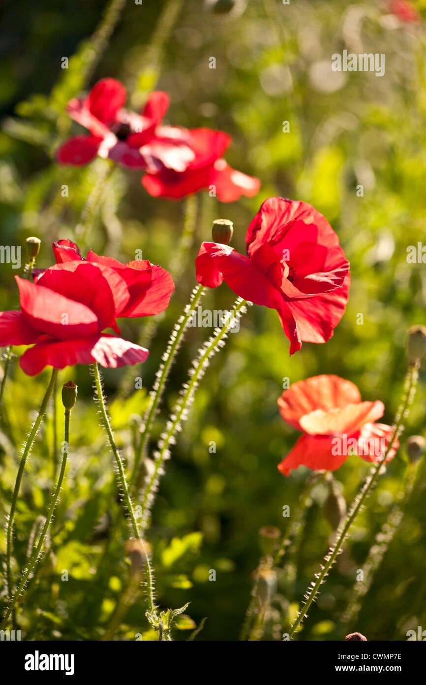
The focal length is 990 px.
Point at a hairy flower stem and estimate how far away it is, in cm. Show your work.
Location: (360, 497)
Opposite edges: (290, 637), (418, 361)
Span in pixels = √((418 - 290)² + (637 - 361)²) = 304 px
True span ≈ 14.7 cm
Distance from the camera = focal length × true span / span in pixels = 990 × 14.7 / 304 = 47.9 cm
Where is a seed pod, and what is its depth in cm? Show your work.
Location: (265, 585)
Opposite edges: (264, 606), (265, 568)
Span in pixels = √((265 - 264)² + (606 - 568)²) = 38 px
True span ≈ 1.8 cm
Distance from the camera = focal length × true span / span in pixels = 990 × 1.8 / 38 = 46.9 cm
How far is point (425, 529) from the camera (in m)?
0.709
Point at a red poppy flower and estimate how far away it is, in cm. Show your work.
Location: (286, 270)
Opposite edges: (203, 242), (343, 308)
Span in pixels = √((343 - 203)² + (308 - 242)²) = 155 px
True span ≈ 7.4 cm
Distance from the camera = focal length × true span / span in pixels = 990 × 7.4 / 155 = 47.3 cm
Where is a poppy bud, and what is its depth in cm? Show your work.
Location: (334, 507)
Opposite edges: (331, 484), (334, 530)
Span in pixels = √((334 - 331)² + (530 - 484)²) = 46 px
True span ≈ 2.6 cm
Distance from the camera = focal length × true span / span in pixels = 990 × 2.6 / 46 = 56.0 cm
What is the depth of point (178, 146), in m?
0.638
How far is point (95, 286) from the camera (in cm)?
44.1
